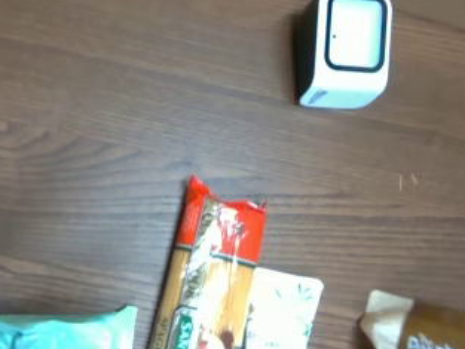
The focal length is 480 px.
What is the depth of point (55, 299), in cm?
44.2
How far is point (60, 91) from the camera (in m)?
0.50
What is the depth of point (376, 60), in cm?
52.8
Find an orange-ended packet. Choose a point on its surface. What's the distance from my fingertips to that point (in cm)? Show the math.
Where the fingertips would meet: pixel (207, 276), depth ≈ 9.5 cm
Orange-ended packet: pixel (204, 303), depth ≈ 44.1 cm
Forward = object depth - fingertip depth = 44.1 - 9.5 = 34.6 cm
Right of the fingertips ≈ -0.6 cm
Down from the fingertips ≈ 14.8 cm
Straight-line distance = √(forward² + right² + down²) = √(34.6² + (-0.6)² + 14.8²) = 37.6 cm
